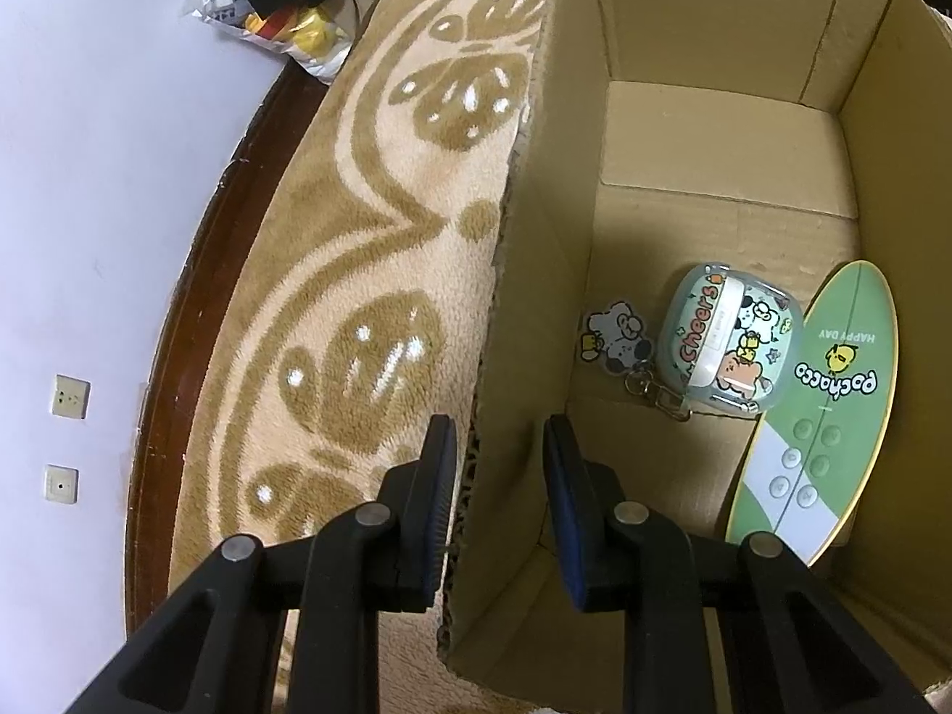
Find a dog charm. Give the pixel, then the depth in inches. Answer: [614, 334], 7.2 inches
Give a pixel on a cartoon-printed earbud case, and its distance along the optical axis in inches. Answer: [726, 345], 5.8 inches
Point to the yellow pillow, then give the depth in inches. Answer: I don't see a yellow pillow.
